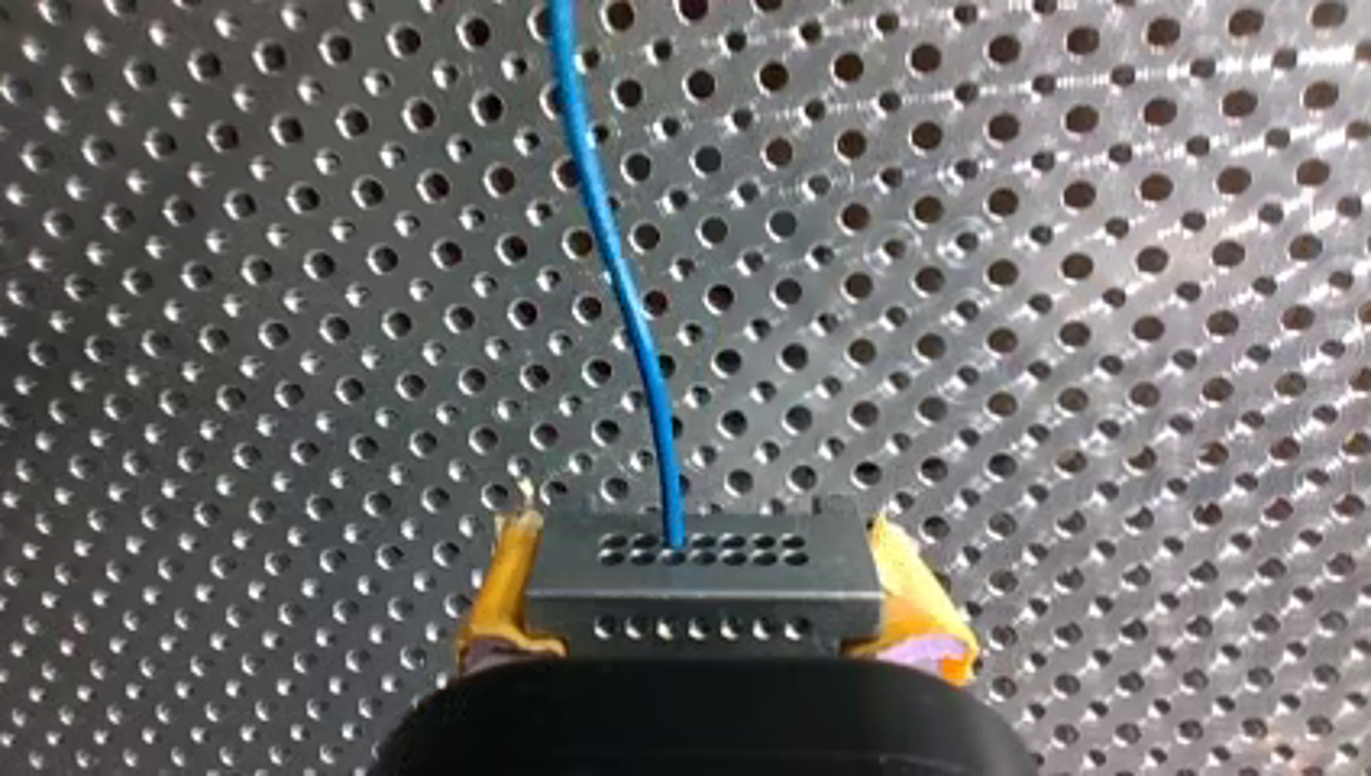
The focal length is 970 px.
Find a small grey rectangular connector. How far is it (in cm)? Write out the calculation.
Position in the image: (767, 586)
Opposite edges: (527, 591), (875, 574)
Size in pixels = sqrt((875 - 527)^2 + (591 - 574)^2) = 348 px
Real size ≈ 4.0 cm
Distance = focal length * real size / size in pixels = 970 * 4.0 / 348 = 11.1 cm
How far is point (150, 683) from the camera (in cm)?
35.9
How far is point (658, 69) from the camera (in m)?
0.266
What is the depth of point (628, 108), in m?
0.274
